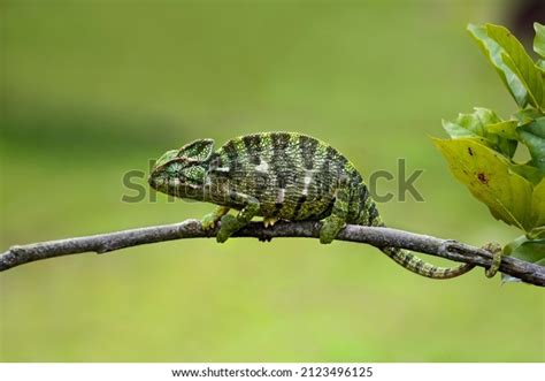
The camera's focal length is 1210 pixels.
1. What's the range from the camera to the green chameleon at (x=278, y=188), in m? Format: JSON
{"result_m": 0.927}
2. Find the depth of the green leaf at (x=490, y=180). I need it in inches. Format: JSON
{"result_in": 29.9}
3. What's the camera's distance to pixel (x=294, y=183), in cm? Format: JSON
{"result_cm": 92.3}
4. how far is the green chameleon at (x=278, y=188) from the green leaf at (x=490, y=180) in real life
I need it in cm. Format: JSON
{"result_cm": 21.4}
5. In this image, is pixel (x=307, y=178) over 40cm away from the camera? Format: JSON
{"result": true}
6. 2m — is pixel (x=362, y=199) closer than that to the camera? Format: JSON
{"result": true}
